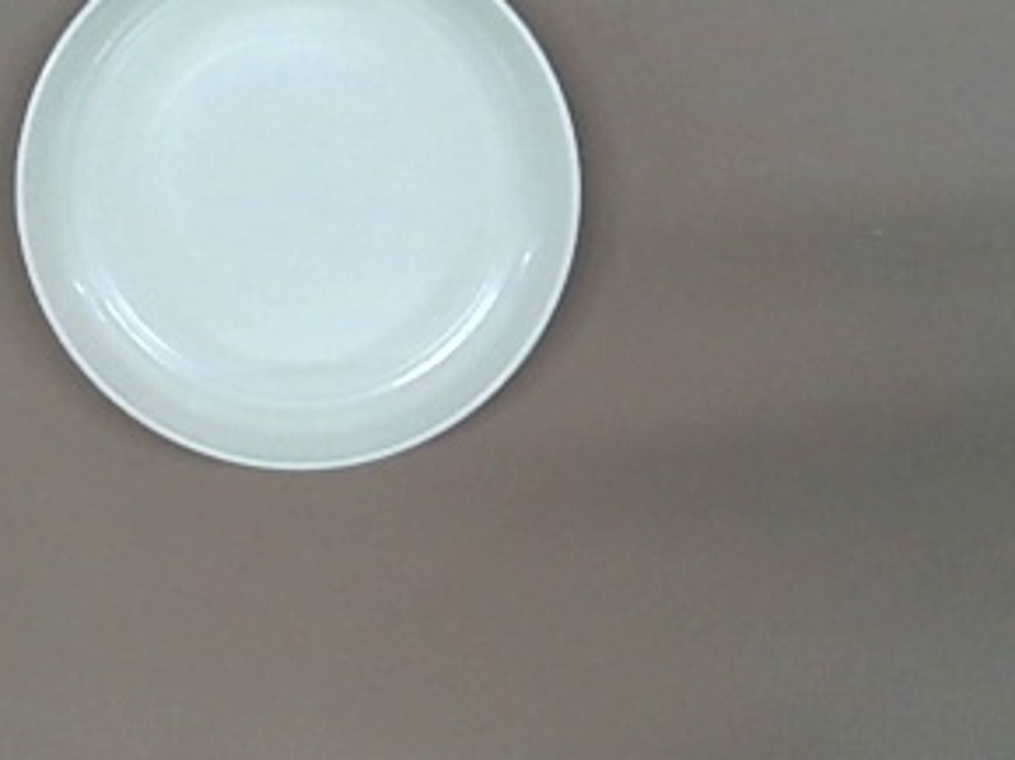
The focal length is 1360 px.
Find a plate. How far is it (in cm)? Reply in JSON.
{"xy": [302, 152], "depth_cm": 49.1}
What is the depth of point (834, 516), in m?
0.53
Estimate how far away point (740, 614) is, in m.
0.55
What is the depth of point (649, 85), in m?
0.49
